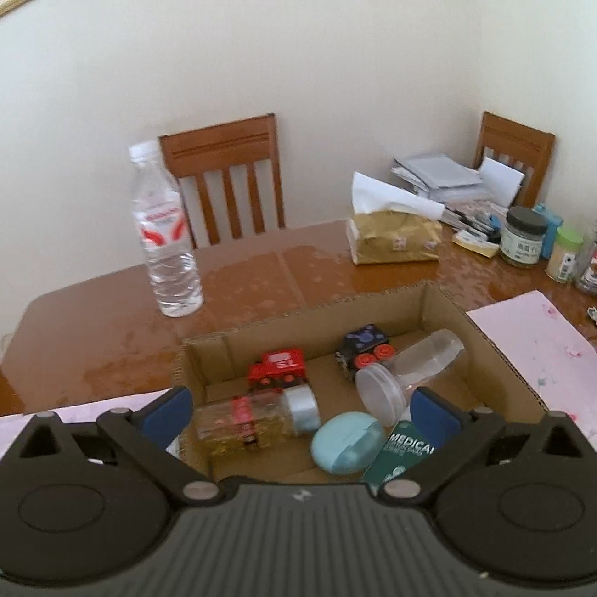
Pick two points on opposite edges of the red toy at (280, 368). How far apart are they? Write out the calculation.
Real size ≈ 4.9 cm
Opposite edges: (249, 374), (304, 365)
Apparent size = √((304 - 249)² + (374 - 365)²) = 56 px
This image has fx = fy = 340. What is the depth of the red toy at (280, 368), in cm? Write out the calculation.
Depth = focal length × real size / apparent size = 340 × 4.9 / 56 = 29.8 cm
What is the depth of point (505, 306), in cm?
38.7
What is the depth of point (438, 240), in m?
0.45
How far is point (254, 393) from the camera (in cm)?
25.5
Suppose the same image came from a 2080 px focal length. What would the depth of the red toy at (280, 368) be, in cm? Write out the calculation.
Depth = focal length × real size / apparent size = 2080 × 4.9 / 56 = 182.0 cm
